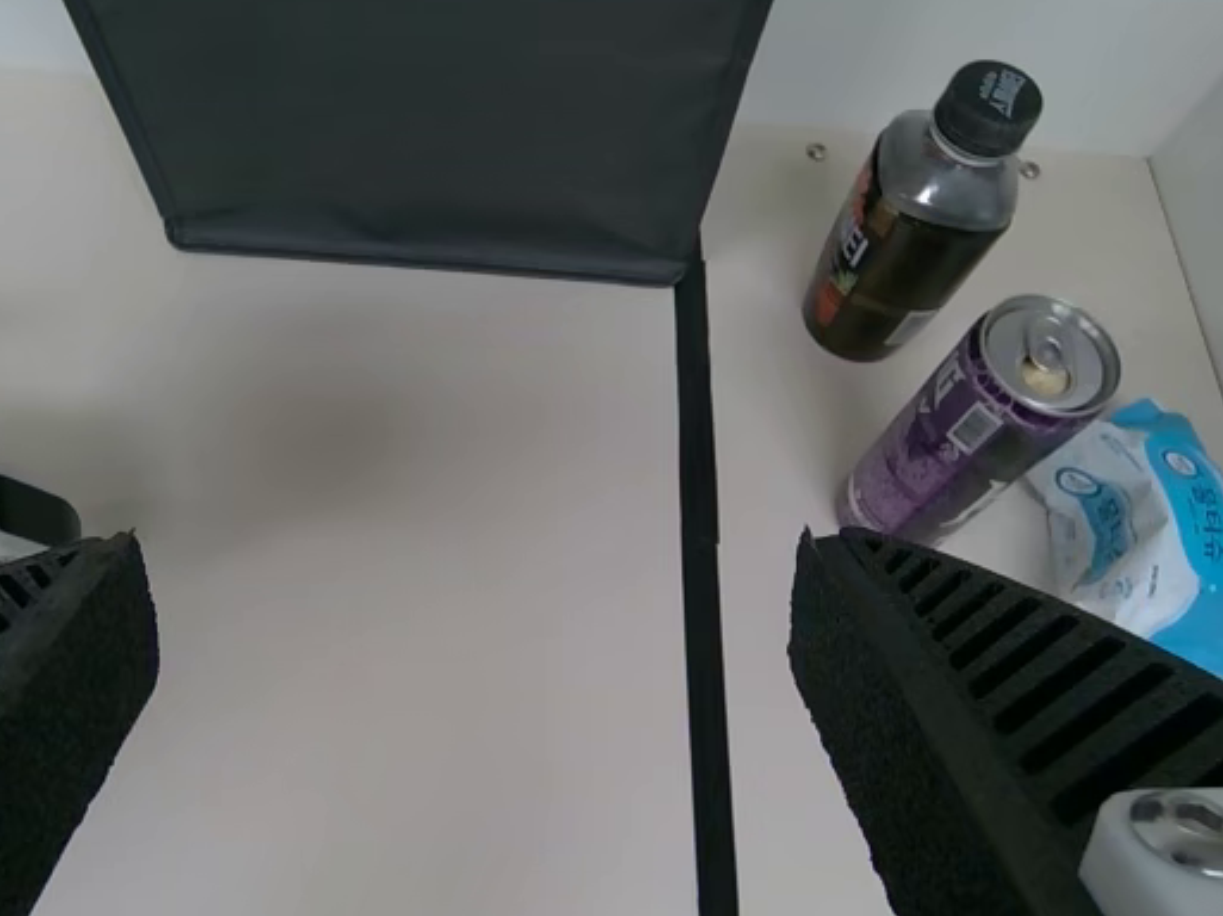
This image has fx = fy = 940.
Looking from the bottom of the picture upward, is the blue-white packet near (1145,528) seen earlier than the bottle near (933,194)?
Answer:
Yes.
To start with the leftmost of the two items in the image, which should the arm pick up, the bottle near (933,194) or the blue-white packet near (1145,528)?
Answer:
The bottle.
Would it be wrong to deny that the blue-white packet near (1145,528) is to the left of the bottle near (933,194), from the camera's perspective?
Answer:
No.
